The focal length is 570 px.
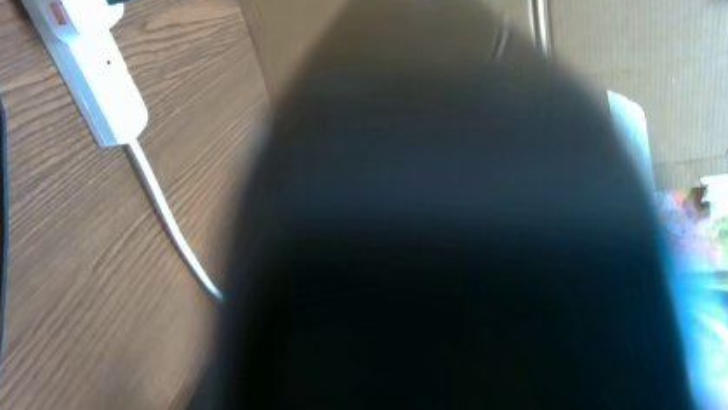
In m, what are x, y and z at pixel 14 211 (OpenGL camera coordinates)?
(-0.270, -0.005, -0.456)

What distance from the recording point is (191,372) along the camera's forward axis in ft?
2.116

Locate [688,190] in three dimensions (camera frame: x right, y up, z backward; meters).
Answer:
(0.542, 0.025, -0.901)

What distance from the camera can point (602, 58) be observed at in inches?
32.11

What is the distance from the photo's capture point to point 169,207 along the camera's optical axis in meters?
0.646

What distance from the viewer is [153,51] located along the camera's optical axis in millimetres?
655

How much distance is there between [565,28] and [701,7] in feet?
0.610

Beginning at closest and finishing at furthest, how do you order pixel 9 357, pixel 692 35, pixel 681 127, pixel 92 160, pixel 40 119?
1. pixel 9 357
2. pixel 40 119
3. pixel 92 160
4. pixel 692 35
5. pixel 681 127

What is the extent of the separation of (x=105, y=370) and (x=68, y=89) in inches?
10.06

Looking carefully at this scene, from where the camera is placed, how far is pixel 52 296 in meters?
0.481

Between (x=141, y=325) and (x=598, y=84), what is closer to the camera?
(x=141, y=325)

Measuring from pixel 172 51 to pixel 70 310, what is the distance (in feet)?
1.096

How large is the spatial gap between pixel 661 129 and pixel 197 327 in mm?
733

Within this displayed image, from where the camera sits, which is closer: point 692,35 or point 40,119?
point 40,119

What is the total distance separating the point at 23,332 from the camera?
0.451m

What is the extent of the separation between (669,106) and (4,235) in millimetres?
856

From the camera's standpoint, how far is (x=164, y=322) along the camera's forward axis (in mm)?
611

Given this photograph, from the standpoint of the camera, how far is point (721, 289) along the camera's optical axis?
3.258 ft

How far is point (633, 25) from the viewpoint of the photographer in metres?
0.784

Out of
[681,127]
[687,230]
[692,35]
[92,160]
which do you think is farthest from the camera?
[687,230]

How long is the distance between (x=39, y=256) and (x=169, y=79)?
0.909 feet

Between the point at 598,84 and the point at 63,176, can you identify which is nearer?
the point at 63,176

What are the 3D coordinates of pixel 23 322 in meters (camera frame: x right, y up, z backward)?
(-0.262, -0.091, -0.452)
